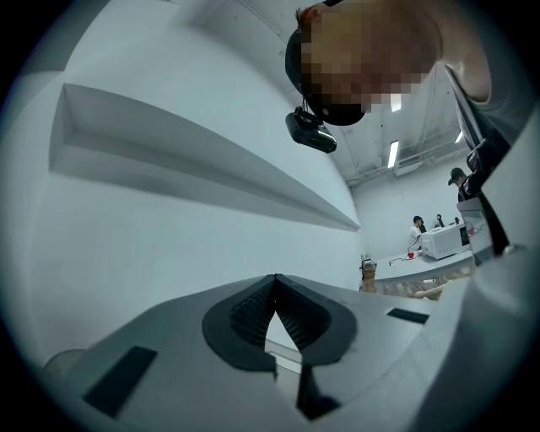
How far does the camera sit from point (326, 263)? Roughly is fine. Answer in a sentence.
Point (326, 263) sits 102 cm from the camera.
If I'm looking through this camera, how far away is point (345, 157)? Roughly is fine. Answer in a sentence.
The camera is separated from point (345, 157) by 277 cm.
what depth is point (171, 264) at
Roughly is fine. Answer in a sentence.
The camera sees point (171, 264) at a depth of 27 cm.
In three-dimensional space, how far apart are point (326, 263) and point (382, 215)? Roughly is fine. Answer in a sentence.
Between point (326, 263) and point (382, 215), the distance is 409 cm.
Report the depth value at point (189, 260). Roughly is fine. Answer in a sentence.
From where the picture was taken, point (189, 260) is about 31 cm away.
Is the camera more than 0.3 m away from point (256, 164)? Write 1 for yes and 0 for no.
1
